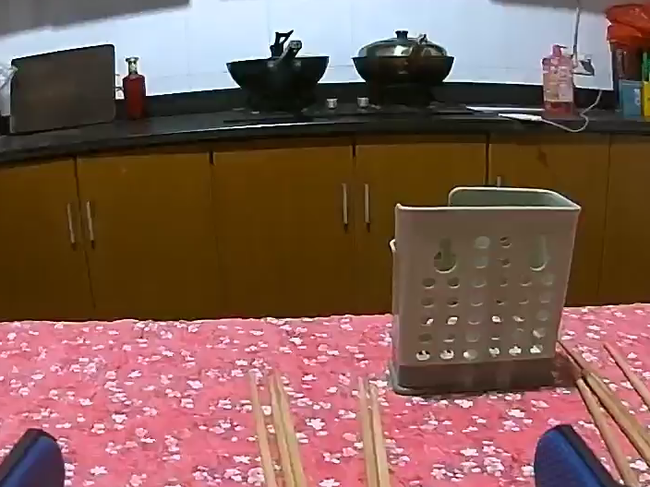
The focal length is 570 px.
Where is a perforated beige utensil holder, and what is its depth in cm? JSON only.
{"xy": [481, 268], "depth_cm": 38.0}
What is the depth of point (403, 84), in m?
1.649
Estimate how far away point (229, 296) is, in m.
1.581
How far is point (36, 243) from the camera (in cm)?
149.9
